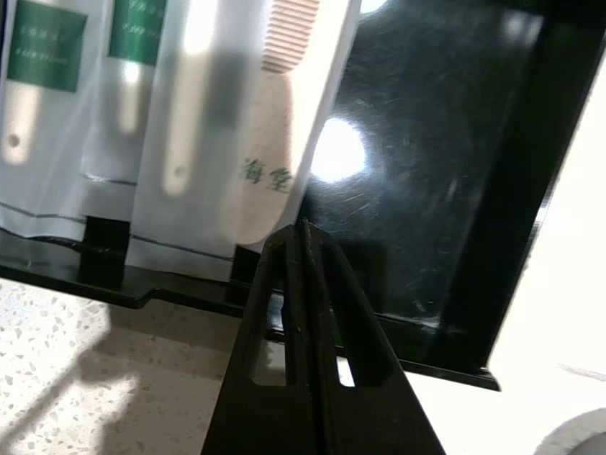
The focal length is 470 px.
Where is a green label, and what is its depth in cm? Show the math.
Position in the image: (47, 40)
Opposite edges: (11, 40), (81, 50)
Apparent span = sqrt((81 - 11)**2 + (50 - 40)**2) = 71 px
Actual span ~ 2.5 cm
Distance from the camera = focal length * actual span / apparent span = 470 * 2.5 / 71 = 16.5 cm
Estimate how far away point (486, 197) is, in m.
0.186
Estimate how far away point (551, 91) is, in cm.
16.0
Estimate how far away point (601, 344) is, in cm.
21.1
